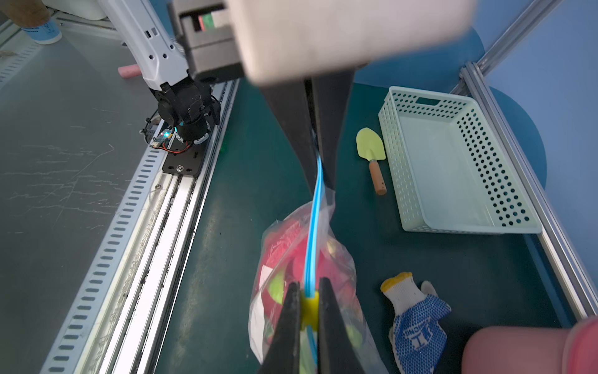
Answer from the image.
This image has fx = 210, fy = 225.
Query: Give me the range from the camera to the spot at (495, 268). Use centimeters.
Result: about 45.0cm
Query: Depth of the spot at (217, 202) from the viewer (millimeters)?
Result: about 427mm
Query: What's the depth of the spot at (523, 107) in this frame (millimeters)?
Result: about 560mm
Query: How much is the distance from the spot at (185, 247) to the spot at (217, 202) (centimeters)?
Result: about 9.5cm
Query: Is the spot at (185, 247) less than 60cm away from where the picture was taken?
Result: yes
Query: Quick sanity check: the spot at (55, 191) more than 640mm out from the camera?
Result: no
